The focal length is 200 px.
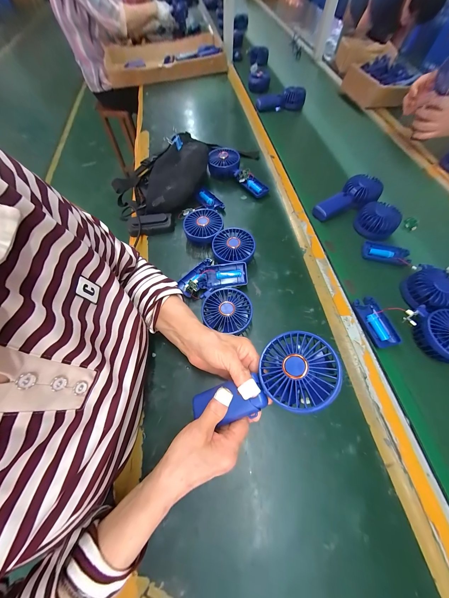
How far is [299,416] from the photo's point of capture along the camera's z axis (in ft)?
1.03

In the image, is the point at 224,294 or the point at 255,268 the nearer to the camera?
the point at 224,294

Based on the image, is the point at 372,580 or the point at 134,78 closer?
the point at 372,580

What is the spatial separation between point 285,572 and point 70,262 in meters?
0.43

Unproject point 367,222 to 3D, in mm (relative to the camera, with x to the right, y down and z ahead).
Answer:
(324, -174, 455)

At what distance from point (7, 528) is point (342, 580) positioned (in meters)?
0.35

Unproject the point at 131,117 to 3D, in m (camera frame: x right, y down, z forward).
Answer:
(-0.666, -1.307, 1.446)

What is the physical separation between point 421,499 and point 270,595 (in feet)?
0.72

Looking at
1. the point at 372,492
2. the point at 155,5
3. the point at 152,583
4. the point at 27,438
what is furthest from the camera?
the point at 155,5

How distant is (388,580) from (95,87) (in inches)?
86.42

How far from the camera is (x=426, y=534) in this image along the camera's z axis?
9.70 inches

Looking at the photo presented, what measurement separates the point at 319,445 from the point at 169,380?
9.69 inches

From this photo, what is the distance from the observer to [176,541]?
25.4cm

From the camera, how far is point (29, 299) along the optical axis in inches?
6.12

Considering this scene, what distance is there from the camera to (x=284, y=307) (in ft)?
1.28

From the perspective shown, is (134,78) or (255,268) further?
(134,78)

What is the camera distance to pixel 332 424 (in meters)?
0.30

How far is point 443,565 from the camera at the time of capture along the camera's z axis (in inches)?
9.20

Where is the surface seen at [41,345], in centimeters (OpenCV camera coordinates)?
(-15.1, 3.8, 16.6)

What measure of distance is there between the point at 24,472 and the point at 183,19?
2158mm

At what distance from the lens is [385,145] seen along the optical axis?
76.0cm

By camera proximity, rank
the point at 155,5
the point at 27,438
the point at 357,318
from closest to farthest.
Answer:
the point at 27,438 < the point at 357,318 < the point at 155,5

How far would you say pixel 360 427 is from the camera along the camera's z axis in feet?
0.98
